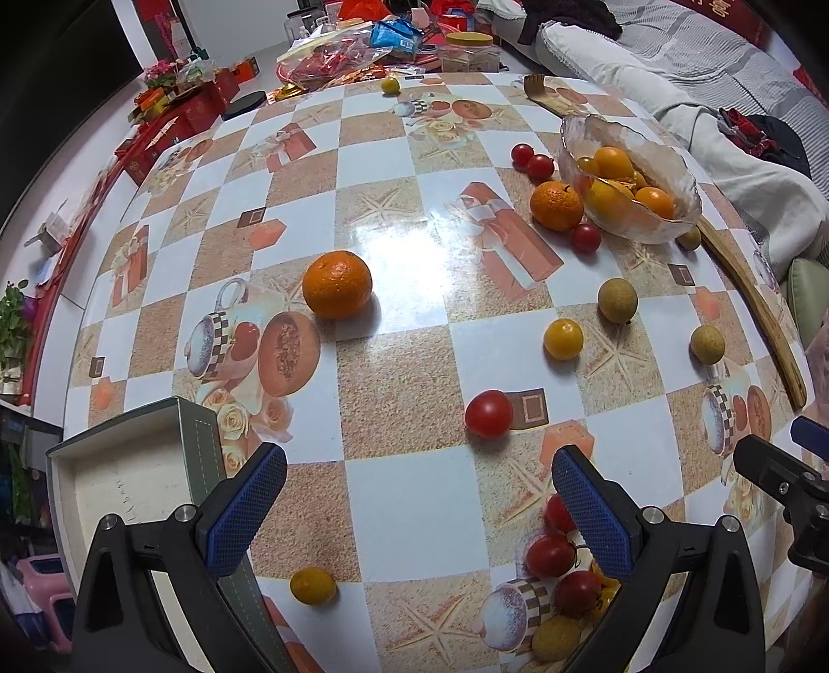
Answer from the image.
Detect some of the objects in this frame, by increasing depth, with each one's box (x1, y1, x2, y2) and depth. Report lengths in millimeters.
1. red cherry tomato: [555, 570, 602, 619], 104 mm
2. red cherry tomato: [525, 534, 576, 577], 115 mm
3. yellow cherry tomato: [290, 566, 336, 606], 115 mm
4. red cherry tomato: [545, 494, 577, 534], 124 mm
5. red cherry tomato: [465, 390, 513, 439], 140 mm
6. yellow cherry tomato: [544, 318, 584, 360], 151 mm
7. orange tangerine: [302, 251, 373, 319], 156 mm
8. orange tangerine: [636, 187, 675, 220], 167 mm
9. orange tangerine: [530, 181, 583, 232], 175 mm
10. red cherry tomato: [570, 223, 602, 254], 178 mm
11. clear glass bowl: [557, 115, 702, 244], 182 mm
12. orange tangerine: [594, 146, 634, 180], 188 mm
13. red cherry tomato: [526, 154, 554, 181], 206 mm
14. red cherry tomato: [511, 143, 534, 169], 212 mm

